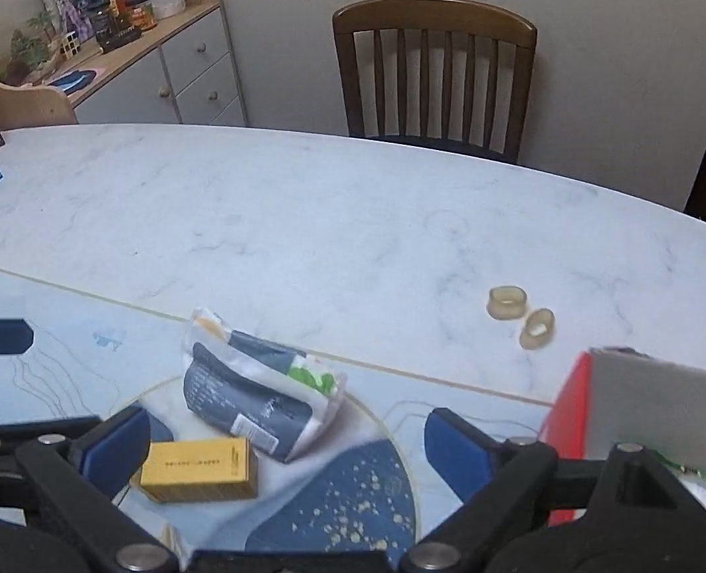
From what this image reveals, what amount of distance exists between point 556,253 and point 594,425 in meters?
0.21

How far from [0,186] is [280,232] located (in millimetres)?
487

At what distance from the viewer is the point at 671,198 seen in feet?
3.84

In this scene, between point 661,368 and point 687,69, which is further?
point 687,69

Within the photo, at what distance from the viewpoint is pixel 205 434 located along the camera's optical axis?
0.33m

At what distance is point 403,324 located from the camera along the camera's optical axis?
15.44 inches

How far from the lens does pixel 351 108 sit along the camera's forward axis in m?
1.15

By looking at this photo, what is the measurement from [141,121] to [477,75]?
29.84 inches

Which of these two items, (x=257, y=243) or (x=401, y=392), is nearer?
(x=401, y=392)

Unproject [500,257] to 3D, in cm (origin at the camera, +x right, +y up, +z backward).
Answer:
(13.5, 2.6, -43.7)

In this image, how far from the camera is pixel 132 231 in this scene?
19.41 inches

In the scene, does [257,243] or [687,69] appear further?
[687,69]

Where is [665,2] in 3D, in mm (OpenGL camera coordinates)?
(730, 634, -817)

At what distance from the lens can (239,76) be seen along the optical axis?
127.4 cm

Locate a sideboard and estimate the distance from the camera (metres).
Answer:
(162, 65), 0.944 metres

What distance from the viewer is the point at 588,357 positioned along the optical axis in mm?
233

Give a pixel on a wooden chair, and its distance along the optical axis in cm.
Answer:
(434, 15), 96.3 cm

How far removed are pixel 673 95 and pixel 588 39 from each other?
264 mm

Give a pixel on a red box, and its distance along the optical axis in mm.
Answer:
(700,423), 238 mm

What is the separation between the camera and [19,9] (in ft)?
2.56
